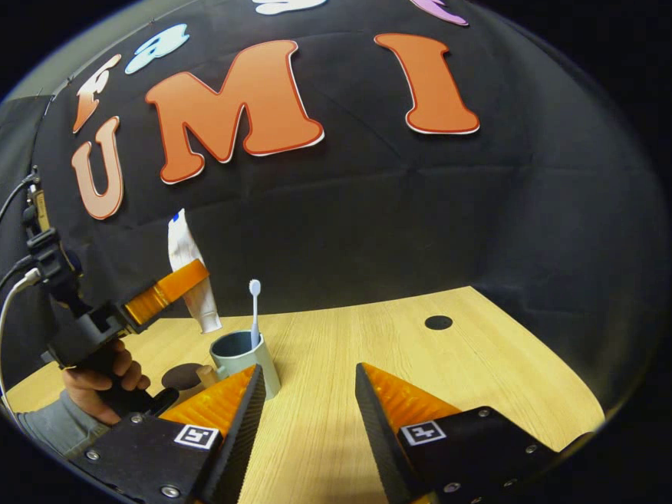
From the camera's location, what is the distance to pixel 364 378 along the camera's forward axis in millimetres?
122

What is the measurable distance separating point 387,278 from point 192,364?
46.4 centimetres

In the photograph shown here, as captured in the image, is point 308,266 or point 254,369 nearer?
point 254,369

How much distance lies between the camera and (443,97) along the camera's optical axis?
0.366m

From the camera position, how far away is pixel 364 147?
0.421 metres

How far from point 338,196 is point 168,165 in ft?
1.268

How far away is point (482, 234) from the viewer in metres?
0.485

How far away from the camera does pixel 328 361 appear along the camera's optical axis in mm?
372

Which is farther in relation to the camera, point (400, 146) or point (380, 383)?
point (400, 146)

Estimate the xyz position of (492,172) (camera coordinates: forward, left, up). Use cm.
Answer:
(42.3, -34.0, 19.3)

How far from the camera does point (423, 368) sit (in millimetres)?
316

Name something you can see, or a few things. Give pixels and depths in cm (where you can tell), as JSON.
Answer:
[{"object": "smooth grey-blue tapered cup", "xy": [248, 360]}, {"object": "pale wood-grain desktop", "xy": [424, 378], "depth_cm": 29.4}, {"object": "slim white toothbrush", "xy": [254, 309]}, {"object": "tube", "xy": [182, 244]}, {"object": "dark round flat coaster", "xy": [182, 375], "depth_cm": 33.7}]

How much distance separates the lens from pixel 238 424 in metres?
0.072

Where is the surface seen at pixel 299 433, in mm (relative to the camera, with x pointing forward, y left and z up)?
(221, 35, -250)

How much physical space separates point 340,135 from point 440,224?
11.06 inches

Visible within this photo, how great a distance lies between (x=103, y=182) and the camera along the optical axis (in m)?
0.429

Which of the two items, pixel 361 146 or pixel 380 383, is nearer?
pixel 380 383

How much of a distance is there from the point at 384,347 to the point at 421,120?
1.552 feet
